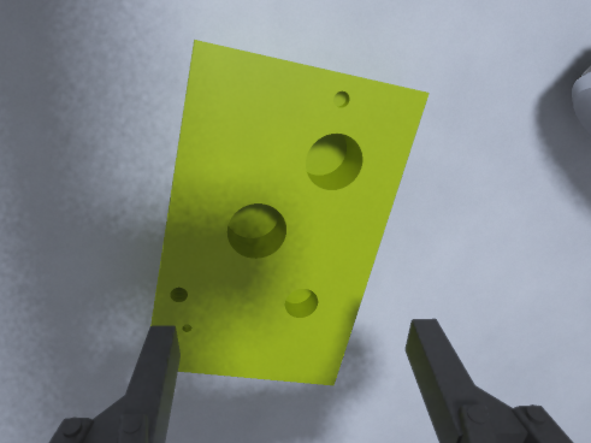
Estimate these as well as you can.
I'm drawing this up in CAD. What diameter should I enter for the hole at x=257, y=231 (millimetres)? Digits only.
26
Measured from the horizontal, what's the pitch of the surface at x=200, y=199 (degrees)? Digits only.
0
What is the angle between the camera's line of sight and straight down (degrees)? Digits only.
25
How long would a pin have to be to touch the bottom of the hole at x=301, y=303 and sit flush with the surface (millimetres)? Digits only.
12
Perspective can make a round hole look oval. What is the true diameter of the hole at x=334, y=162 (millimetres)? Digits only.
24
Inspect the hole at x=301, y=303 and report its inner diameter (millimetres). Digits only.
16
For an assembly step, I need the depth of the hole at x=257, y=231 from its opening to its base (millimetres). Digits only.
22
